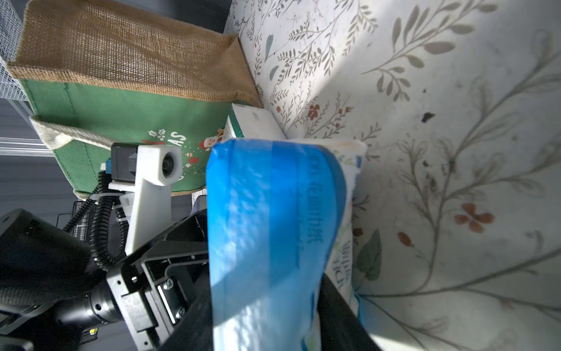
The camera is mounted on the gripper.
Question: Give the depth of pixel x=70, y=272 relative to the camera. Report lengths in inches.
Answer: ~6.0 inches

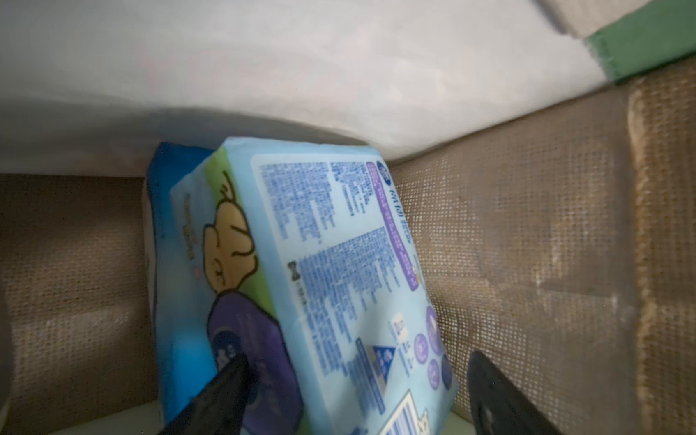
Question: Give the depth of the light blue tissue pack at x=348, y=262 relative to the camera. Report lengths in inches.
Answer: ~4.1 inches

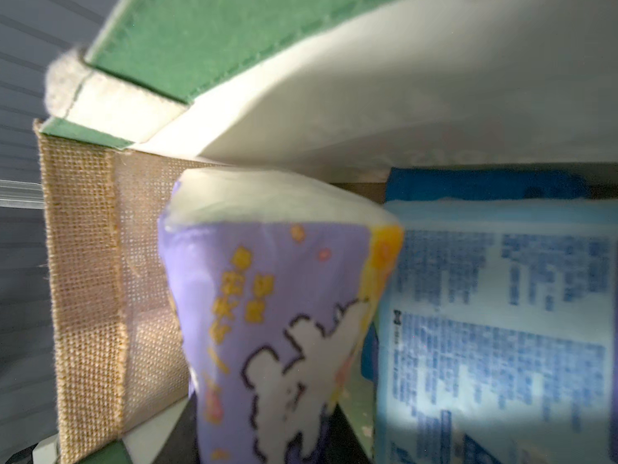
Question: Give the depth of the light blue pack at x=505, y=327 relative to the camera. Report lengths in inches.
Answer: ~4.2 inches

